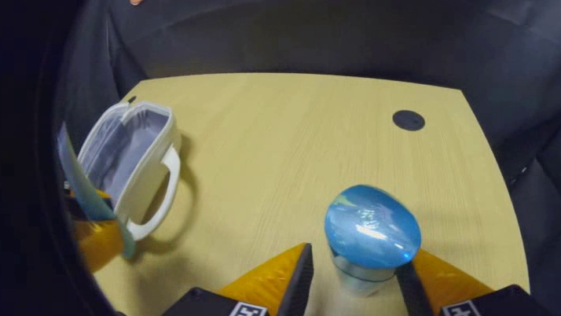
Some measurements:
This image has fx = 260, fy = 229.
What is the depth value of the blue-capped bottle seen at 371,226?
10.1 cm
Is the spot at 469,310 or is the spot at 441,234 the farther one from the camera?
the spot at 441,234
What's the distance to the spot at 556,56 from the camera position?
29.3 cm
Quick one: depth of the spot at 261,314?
7.6 cm
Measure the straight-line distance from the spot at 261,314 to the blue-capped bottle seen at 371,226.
6.2 cm
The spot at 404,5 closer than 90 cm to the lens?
yes
